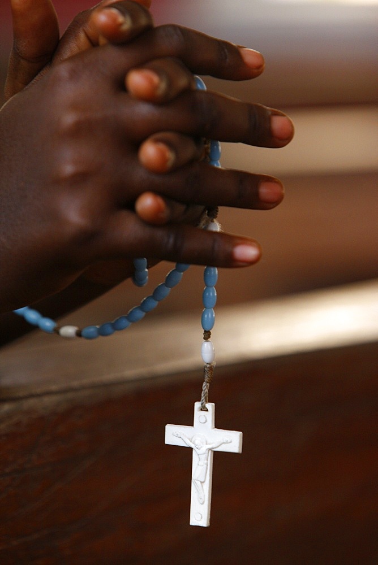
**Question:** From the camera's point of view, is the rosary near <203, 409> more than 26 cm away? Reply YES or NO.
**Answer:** YES.

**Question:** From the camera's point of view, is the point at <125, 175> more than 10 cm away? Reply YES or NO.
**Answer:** YES.

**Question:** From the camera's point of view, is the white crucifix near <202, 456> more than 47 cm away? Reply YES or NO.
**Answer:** NO.

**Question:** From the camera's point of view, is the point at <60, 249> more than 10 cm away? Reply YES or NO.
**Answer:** YES.

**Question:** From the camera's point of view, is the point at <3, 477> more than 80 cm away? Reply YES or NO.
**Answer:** NO.

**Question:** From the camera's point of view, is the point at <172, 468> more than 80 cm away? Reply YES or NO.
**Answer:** NO.

